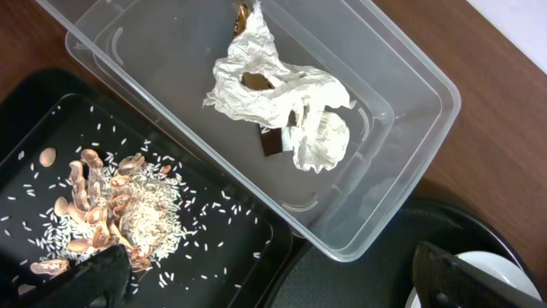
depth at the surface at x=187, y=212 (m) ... 0.290
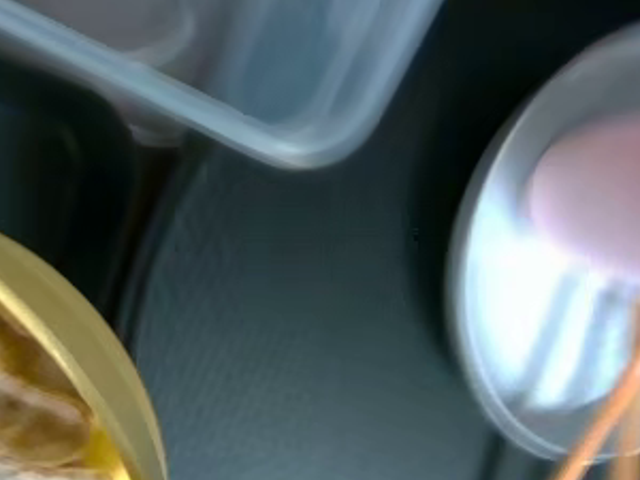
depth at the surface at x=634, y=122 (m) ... 0.290
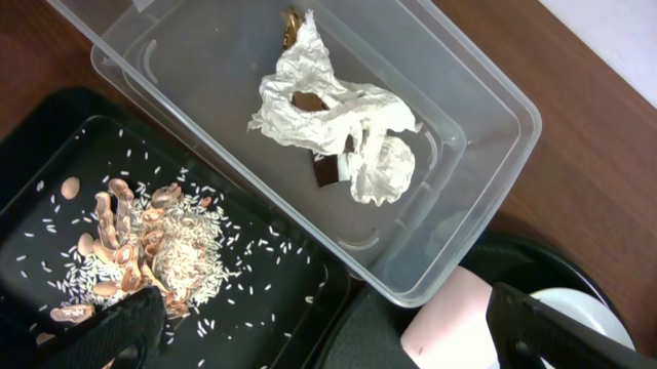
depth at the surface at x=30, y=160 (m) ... 0.262
